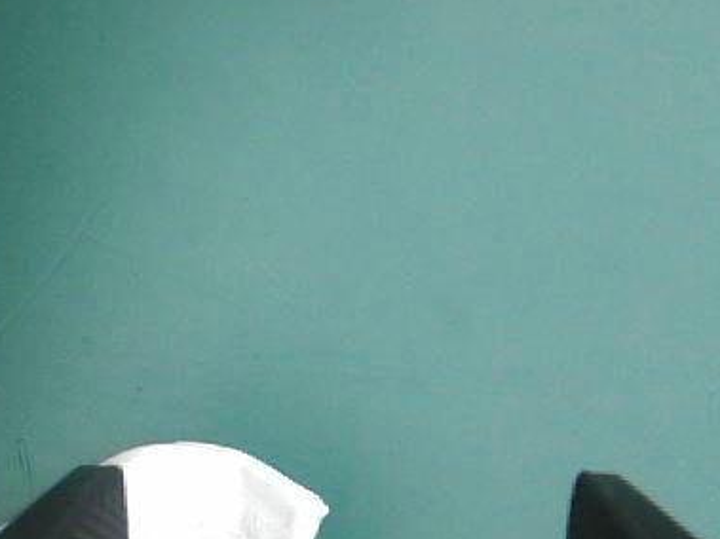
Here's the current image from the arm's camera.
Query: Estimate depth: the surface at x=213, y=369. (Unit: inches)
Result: approx. 11.0 in
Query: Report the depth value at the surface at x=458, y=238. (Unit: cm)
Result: approx. 29.7 cm
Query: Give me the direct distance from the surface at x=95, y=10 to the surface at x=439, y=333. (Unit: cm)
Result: approx. 14.7 cm
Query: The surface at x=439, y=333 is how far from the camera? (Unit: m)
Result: approx. 0.291 m
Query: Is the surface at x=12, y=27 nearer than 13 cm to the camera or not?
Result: nope
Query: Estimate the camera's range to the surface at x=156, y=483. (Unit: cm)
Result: approx. 26.8 cm
